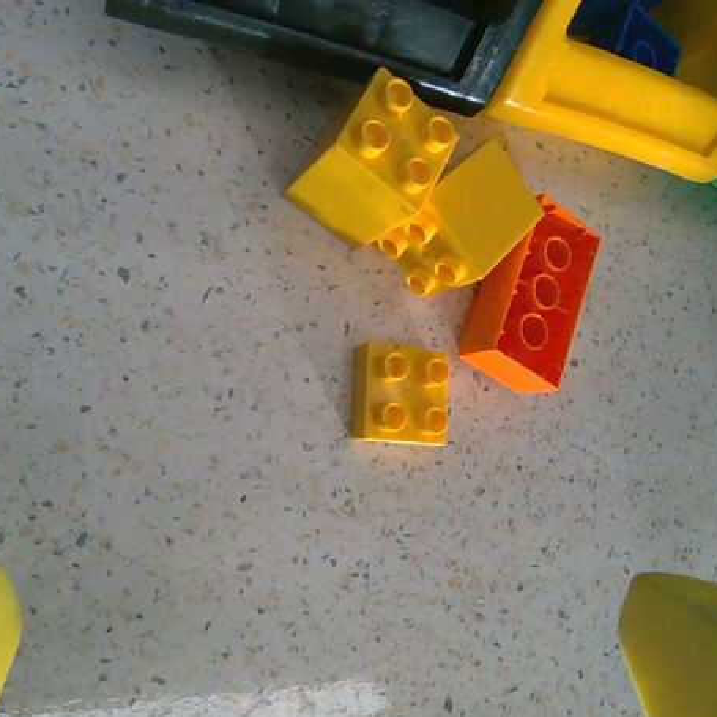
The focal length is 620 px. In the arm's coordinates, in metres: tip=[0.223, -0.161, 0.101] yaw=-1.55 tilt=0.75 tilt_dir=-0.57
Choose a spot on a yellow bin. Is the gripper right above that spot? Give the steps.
Yellow bin: pixel (689, 125)
Where the gripper would land: (173, 534)
Error right in the picture: about 0.175 m
Error up in the picture: about 0.143 m
Picture right, in the arm's axes = (cos(yaw), sin(yaw)) = (cos(-1.55), sin(-1.55)) = (0.021, -1.000)
Picture up, in the arm's axes = (-sin(yaw), cos(yaw)) = (1.000, 0.021)
Move = error right * picture right + error up * picture up = 0.175 * (0.021, -1.000) + 0.143 * (1.000, 0.021) = (0.147, -0.172) m
Goal = tip + move = (0.223, -0.161) + (0.147, -0.172) = (0.370, -0.333) m
Distance to move = sqrt(0.147^2 + (-0.172)^2) = 0.226 m
Lined up (within 0.02 m)? 0.226 >= 0.02, so no
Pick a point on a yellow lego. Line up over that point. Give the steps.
Yellow lego: pixel (401, 382)
Where the gripper would land: (173, 534)
Error right in the picture: about 0.071 m
Error up in the picture: about 0.047 m
Picture right, in the arm's axes = (cos(yaw), sin(yaw)) = (cos(-1.55), sin(-1.55)) = (0.021, -1.000)
Picture up, in the arm's axes = (-sin(yaw), cos(yaw)) = (1.000, 0.021)
Move = error right * picture right + error up * picture up = 0.071 * (0.021, -1.000) + 0.047 * (1.000, 0.021) = (0.048, -0.070) m
Goal = tip + move = (0.223, -0.161) + (0.048, -0.070) = (0.271, -0.231) m
Distance to move = sqrt(0.048^2 + (-0.070)^2) = 0.085 m
Lined up before the move (within 0.02 m)? 0.085 >= 0.02, so no
